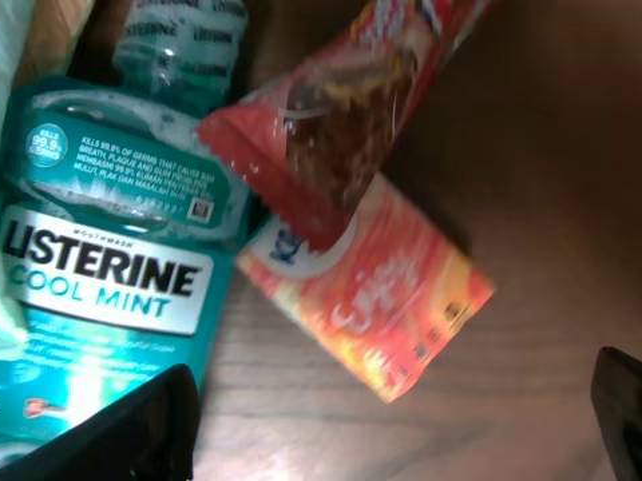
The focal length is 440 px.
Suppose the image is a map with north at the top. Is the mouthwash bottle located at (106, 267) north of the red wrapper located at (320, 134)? No.
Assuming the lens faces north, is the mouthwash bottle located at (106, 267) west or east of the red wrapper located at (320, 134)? West.
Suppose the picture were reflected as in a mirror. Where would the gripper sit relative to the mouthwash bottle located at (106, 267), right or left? Left.
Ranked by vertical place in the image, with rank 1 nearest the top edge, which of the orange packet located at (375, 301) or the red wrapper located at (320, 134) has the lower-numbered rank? The red wrapper.
